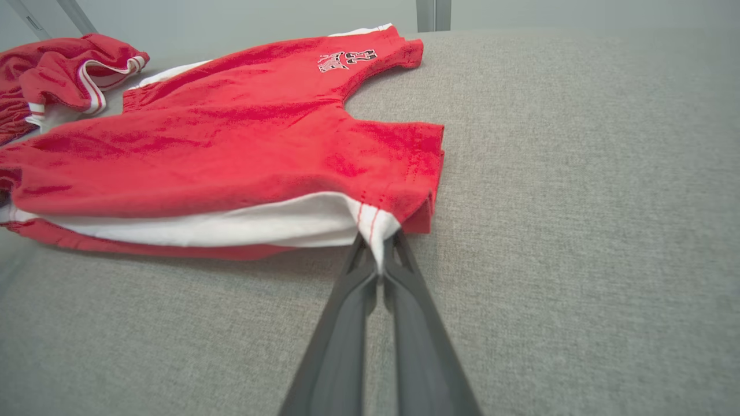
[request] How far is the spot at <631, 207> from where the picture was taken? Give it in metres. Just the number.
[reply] 0.135
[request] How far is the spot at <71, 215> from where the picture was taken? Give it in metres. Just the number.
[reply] 0.177
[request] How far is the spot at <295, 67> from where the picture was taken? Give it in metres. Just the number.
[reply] 0.251
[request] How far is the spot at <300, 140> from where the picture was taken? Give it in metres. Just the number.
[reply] 0.190
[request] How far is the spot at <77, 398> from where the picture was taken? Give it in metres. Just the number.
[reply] 0.129
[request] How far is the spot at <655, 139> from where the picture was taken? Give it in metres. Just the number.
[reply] 0.158
